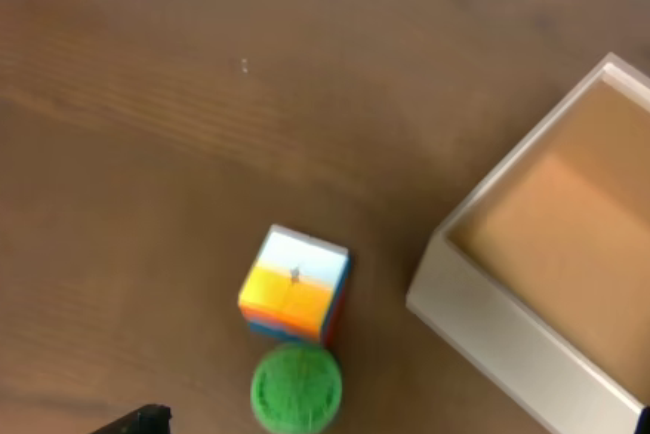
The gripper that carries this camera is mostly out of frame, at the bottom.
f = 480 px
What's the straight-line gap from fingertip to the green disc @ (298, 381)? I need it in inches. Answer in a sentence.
Right now, the green disc @ (298, 381) is 7.6 inches from the gripper tips.

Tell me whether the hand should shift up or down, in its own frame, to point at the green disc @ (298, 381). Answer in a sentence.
To aim directly at the green disc @ (298, 381), the end effector must shift, in its own frame, down.

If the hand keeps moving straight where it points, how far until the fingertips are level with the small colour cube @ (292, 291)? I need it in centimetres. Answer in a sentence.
The forward distance from the fingertips along the approach axis to the small colour cube @ (292, 291) is 16.6 centimetres.

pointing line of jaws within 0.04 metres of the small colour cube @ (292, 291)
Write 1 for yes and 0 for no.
0

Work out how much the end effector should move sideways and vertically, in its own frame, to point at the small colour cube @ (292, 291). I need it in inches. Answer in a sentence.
To center the small colour cube @ (292, 291) on the tool axis, the gripper moves 2.3 inches to the left and 2.5 inches down.

